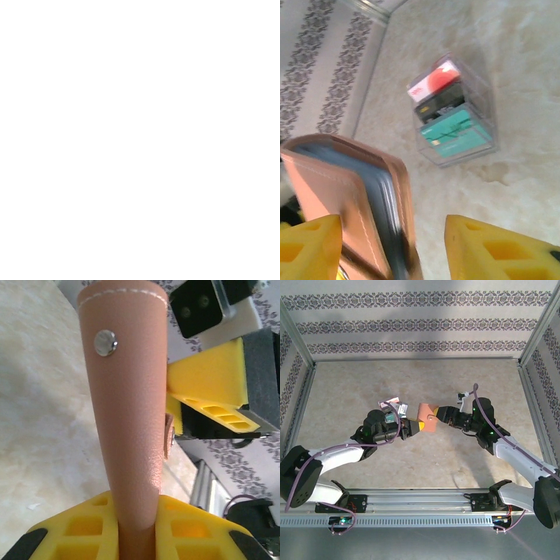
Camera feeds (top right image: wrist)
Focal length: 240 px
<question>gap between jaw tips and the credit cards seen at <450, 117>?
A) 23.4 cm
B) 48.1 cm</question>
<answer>A</answer>
